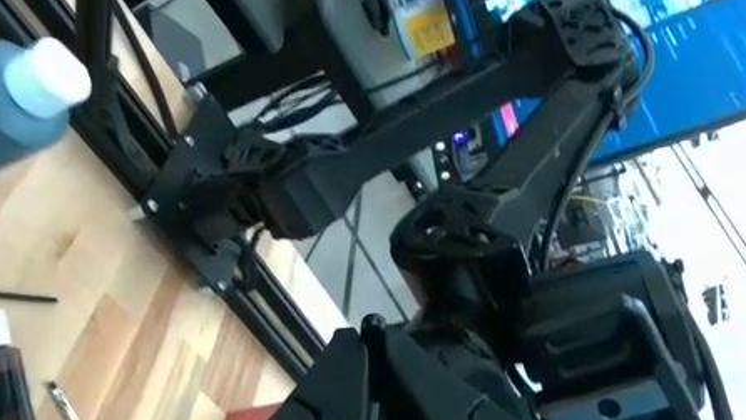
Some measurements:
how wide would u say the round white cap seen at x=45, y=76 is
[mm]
31

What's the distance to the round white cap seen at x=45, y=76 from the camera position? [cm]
22.7

